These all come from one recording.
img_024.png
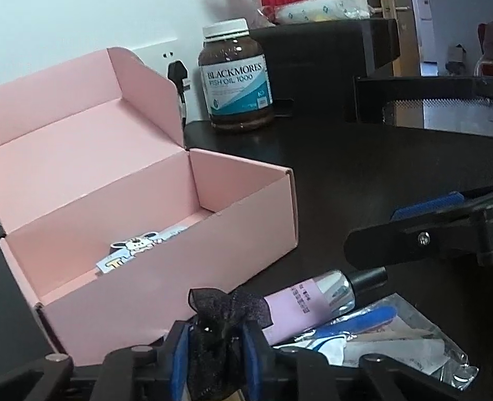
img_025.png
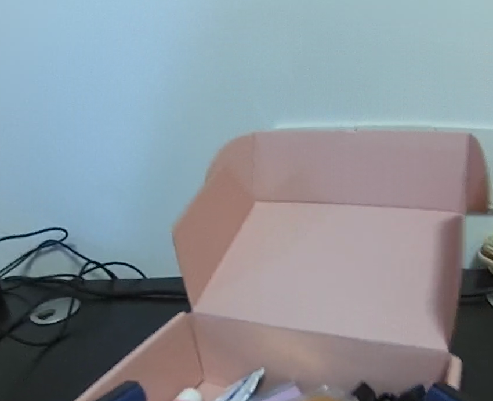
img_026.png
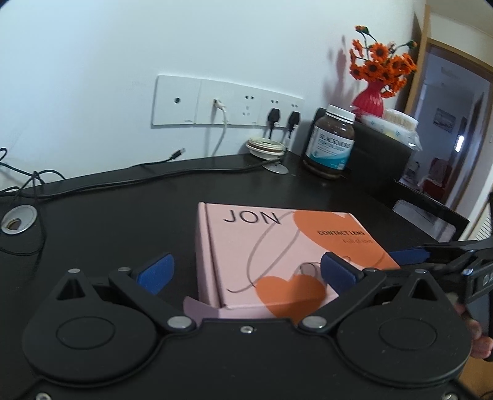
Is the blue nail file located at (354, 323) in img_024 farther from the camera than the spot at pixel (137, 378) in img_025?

no

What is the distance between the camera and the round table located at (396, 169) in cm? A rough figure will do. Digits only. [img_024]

38

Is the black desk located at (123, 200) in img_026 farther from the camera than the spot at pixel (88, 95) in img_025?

no

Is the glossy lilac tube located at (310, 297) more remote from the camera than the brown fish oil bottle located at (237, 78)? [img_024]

no

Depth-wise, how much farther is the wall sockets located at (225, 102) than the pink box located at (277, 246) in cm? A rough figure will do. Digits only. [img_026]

28

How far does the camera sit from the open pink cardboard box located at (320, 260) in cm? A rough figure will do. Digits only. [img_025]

28

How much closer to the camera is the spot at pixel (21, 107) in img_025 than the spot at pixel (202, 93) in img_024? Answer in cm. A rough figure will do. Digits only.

22

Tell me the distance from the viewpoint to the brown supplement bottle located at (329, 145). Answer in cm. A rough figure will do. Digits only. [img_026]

47

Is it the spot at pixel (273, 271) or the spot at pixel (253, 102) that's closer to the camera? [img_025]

spot at pixel (273, 271)

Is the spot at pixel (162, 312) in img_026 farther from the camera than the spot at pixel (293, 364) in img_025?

no

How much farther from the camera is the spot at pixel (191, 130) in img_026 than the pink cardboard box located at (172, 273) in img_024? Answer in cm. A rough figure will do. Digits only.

23

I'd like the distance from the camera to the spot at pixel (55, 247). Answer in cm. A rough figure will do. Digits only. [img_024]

27

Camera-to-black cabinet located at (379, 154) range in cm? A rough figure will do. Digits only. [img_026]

50

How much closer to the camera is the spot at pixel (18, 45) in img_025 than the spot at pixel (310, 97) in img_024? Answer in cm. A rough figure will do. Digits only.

11

